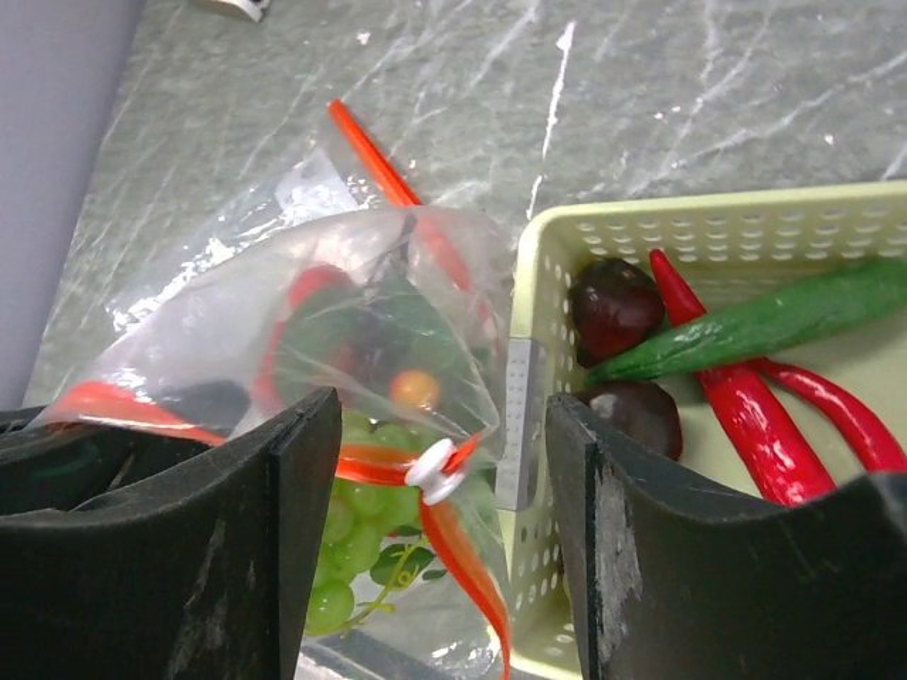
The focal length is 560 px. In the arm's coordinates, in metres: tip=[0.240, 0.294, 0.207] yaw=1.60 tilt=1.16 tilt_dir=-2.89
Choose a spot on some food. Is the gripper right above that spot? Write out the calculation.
Food: pixel (615, 303)
Going straight down, the gripper lands at: (610, 434)
Error right in the image ≈ 0.017 m
Error up in the image ≈ 0.062 m
Image right, in the arm's axes = (cos(yaw), sin(yaw)) = (cos(1.60), sin(1.60)) = (-0.029, 1.000)
Image up, in the arm's axes = (-sin(yaw), cos(yaw)) = (-1.000, -0.029)
Move = error right * image right + error up * image up = 0.017 * (-0.029, 1.000) + 0.062 * (-1.000, -0.029) = (-0.062, 0.015) m
New position = tip + move = (0.240, 0.294) + (-0.062, 0.015) = (0.178, 0.309) m
Length of the move = sqrt((-0.062)^2 + 0.015^2) = 0.064 m
Lined up (within 0.02 m)? 0.064 >= 0.02, so no
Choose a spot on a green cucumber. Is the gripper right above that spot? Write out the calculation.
Green cucumber: pixel (824, 305)
Going straight down, the gripper lands at: (610, 434)
Error right in the image ≈ 0.108 m
Error up in the image ≈ 0.054 m
Image right, in the arm's axes = (cos(yaw), sin(yaw)) = (cos(1.60), sin(1.60)) = (-0.029, 1.000)
Image up, in the arm's axes = (-sin(yaw), cos(yaw)) = (-1.000, -0.029)
Move = error right * image right + error up * image up = 0.108 * (-0.029, 1.000) + 0.054 * (-1.000, -0.029) = (-0.057, 0.106) m
New position = tip + move = (0.240, 0.294) + (-0.057, 0.106) = (0.183, 0.400) m
Length of the move = sqrt((-0.057)^2 + 0.106^2) = 0.120 m
Lined up (within 0.02 m)? 0.120 >= 0.02, so no
